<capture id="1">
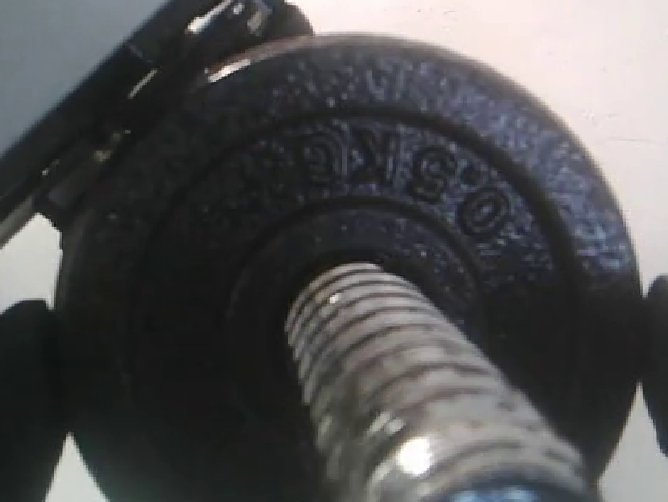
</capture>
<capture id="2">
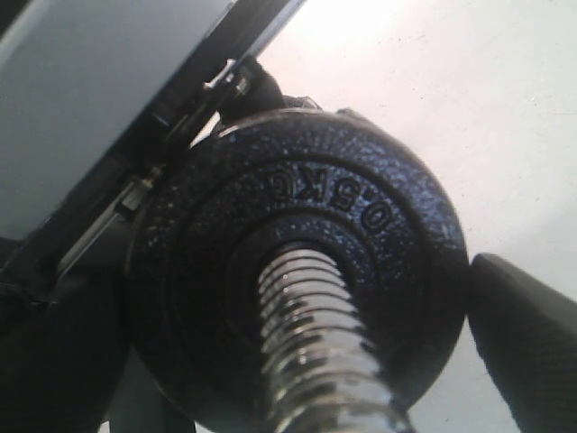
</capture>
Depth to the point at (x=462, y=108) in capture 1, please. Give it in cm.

9.6

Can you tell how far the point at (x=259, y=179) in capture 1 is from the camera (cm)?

9.6

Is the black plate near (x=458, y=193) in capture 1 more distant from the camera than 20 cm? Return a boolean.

False

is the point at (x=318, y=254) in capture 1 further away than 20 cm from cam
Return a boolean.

False

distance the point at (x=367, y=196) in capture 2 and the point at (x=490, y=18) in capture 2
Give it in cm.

28.4

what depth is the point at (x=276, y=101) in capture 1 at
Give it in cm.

9.4

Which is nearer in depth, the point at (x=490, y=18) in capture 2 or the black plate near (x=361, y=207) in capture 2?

black plate near (x=361, y=207) in capture 2

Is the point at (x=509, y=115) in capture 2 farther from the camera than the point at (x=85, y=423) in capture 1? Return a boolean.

True

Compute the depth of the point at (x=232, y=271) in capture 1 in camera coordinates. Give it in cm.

9.9

